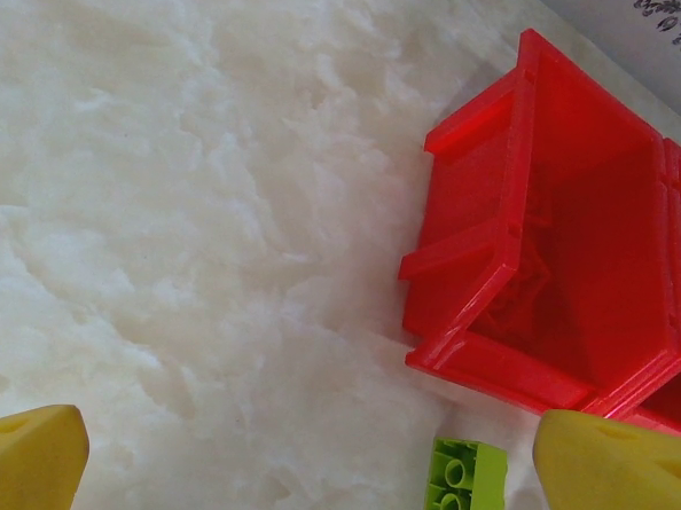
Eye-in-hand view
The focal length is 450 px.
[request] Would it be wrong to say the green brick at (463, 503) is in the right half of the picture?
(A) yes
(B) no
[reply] (B) no
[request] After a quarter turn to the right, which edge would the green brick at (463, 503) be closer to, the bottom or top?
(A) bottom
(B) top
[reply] (A) bottom
